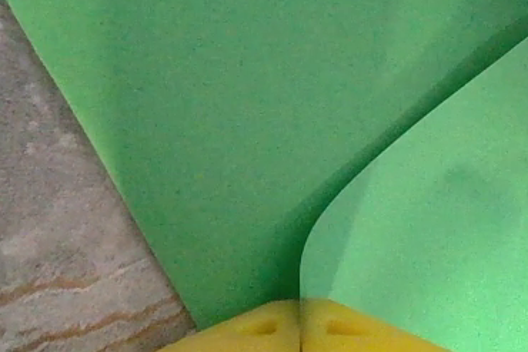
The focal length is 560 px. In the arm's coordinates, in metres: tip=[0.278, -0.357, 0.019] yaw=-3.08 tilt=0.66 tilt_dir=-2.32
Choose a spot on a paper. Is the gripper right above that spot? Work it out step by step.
Paper: pixel (477, 238)
Where the gripper would land: (291, 328)
Offset right in the image ~ 0.043 m
Offset up in the image ~ 0.011 m
Image right, in the arm's axes = (cos(yaw), sin(yaw)) = (cos(-3.08), sin(-3.08)) = (-0.998, -0.062)
Image up, in the arm's axes = (-sin(yaw), cos(yaw)) = (0.062, -0.998)
Move = offset right * image right + offset up * image up = 0.043 * (-0.998, -0.062) + 0.011 * (0.062, -0.998) = (-0.042, -0.014) m
New position = tip + move = (0.278, -0.357) + (-0.042, -0.014) = (0.236, -0.371) m
Distance to move = sqrt((-0.042)**2 + (-0.014)**2) = 0.044 m
Lined up (within 0.02 m)? 0.044 >= 0.02, so no
